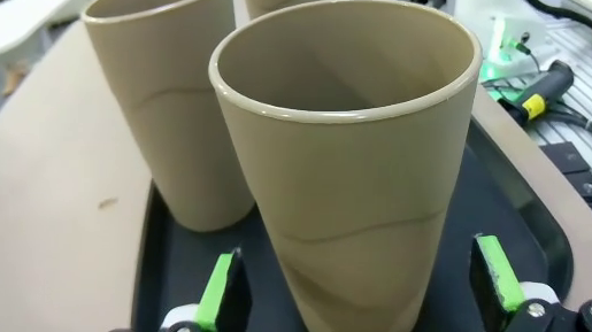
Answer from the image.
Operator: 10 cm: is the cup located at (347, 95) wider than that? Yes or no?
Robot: No
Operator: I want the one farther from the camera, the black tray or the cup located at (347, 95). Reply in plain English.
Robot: The black tray is further.
